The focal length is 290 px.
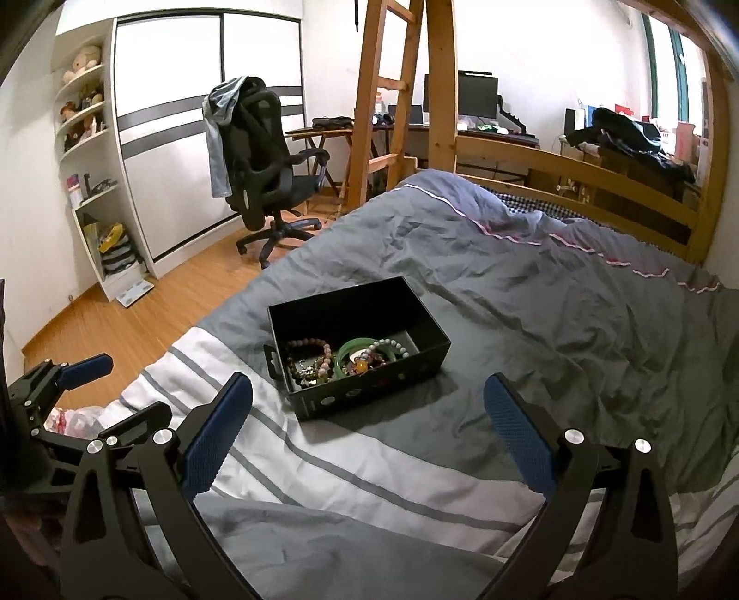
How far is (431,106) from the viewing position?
0.80m

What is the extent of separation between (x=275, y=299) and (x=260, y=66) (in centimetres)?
247.2

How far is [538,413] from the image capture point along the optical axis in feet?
0.25

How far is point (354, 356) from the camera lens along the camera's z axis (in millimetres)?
342

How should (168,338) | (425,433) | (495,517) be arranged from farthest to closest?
1. (168,338)
2. (425,433)
3. (495,517)

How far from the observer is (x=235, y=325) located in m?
0.33

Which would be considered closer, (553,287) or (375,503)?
(375,503)

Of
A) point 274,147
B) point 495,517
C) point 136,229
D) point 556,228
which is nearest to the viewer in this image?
point 495,517

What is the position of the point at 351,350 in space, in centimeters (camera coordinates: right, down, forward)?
(-2.2, 6.3, 34.3)

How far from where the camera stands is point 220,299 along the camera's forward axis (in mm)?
1357

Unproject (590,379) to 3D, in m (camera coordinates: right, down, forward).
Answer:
(0.283, 0.104, 0.277)

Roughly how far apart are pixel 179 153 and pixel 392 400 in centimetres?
208.2

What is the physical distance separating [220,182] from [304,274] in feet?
3.79

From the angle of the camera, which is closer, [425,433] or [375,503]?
[375,503]

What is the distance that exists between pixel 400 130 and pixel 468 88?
116.9 centimetres

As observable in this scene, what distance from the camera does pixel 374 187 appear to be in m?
1.99

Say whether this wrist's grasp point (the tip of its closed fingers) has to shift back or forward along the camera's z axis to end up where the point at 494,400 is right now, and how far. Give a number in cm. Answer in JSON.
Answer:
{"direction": "back", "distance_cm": 3.2}

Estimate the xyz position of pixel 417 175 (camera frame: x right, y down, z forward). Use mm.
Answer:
(117, -306, 658)

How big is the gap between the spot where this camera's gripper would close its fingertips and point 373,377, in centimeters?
14.5

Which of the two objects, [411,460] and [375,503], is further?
[411,460]

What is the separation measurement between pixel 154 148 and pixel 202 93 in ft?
1.81

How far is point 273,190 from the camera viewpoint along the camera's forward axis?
1347 mm

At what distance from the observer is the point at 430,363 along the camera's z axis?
0.988 ft

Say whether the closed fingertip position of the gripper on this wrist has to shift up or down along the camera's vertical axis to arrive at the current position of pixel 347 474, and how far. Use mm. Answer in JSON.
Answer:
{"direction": "down", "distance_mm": 122}

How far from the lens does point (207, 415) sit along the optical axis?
0.08 m

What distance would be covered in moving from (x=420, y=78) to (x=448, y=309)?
215.5cm

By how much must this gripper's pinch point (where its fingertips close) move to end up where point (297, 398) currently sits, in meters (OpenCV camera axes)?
(-0.067, 0.054, 0.114)
